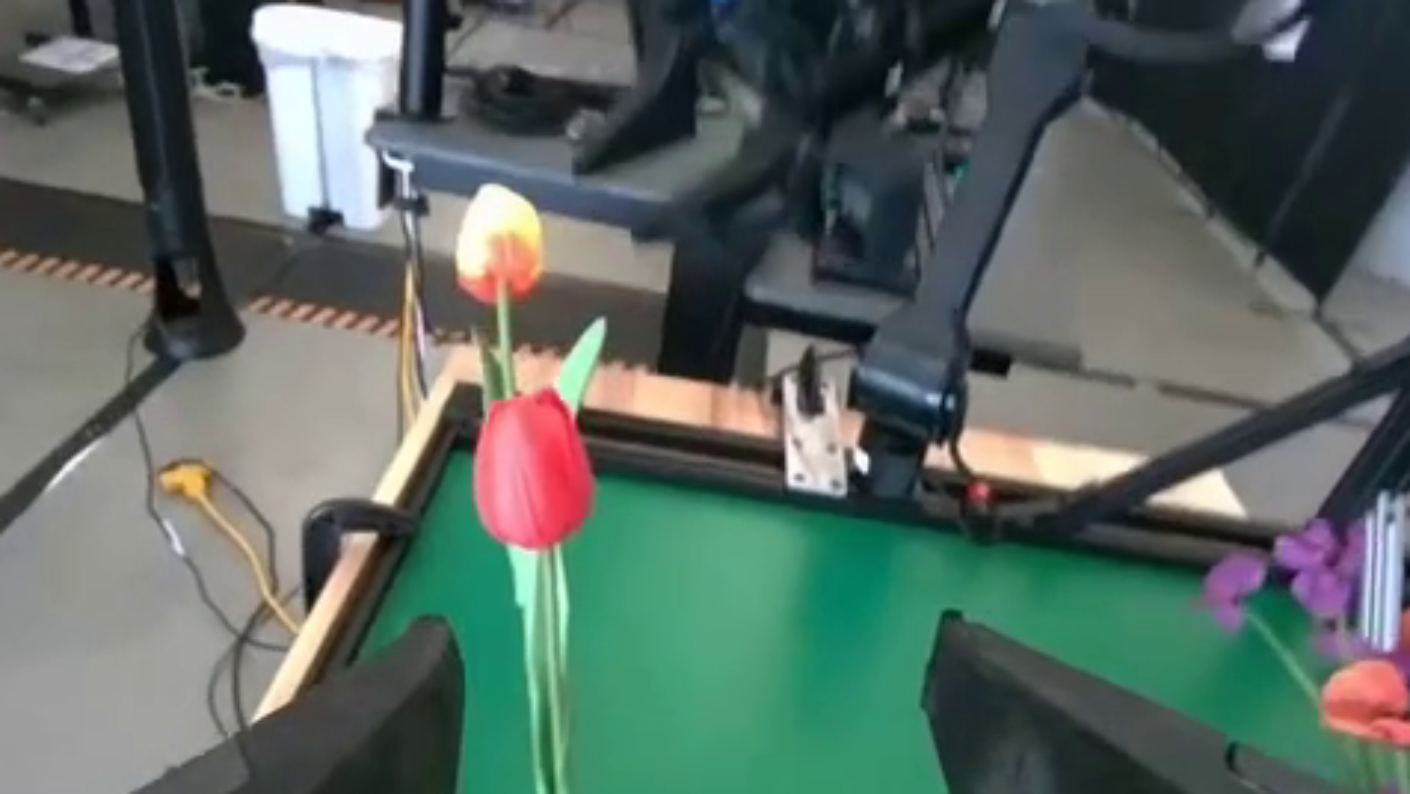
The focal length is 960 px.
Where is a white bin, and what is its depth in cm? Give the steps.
Position in the image: (327, 105)
Edge pixels: (312, 211), (328, 10)
Size in the image = √((328 - 312)² + (211 - 10)²) = 202 px
Physical size ≈ 60.7 cm
Distance = focal length · physical size / size in the image = 960 · 60.7 / 202 = 288.5 cm
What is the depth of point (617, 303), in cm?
288.8
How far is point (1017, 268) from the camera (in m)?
1.153
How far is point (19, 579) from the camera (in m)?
1.750
